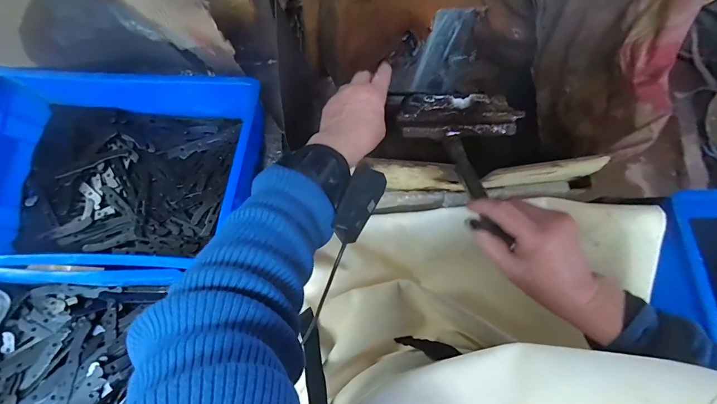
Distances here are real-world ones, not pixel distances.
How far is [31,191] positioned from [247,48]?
438 millimetres

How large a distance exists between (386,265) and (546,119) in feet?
1.162

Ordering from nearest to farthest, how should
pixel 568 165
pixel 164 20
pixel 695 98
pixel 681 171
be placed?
pixel 164 20 < pixel 568 165 < pixel 695 98 < pixel 681 171

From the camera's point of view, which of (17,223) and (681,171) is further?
(681,171)

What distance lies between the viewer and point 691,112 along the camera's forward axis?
50.79 inches

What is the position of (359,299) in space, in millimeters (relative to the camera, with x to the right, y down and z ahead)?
(1, 137, 504)

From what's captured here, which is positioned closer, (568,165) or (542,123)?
(568,165)

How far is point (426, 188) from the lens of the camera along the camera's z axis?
21.49 inches

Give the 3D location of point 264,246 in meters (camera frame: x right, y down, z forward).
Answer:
(-0.067, 0.031, 0.254)

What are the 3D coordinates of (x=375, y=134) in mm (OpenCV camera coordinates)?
(19, -76, 404)

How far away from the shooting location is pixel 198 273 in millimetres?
239

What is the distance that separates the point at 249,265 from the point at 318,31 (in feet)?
1.319

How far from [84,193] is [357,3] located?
539 mm

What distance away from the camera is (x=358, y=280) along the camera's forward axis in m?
0.567

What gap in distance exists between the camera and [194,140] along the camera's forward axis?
644 mm

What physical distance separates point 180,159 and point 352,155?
0.399 m

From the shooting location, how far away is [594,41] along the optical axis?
0.491 meters

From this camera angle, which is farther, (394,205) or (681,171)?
(681,171)

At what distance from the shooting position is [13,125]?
577mm

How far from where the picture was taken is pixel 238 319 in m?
0.213

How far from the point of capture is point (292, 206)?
0.291 metres

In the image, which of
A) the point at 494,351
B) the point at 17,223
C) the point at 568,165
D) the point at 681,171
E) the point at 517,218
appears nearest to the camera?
the point at 494,351

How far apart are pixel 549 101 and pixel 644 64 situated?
138 mm
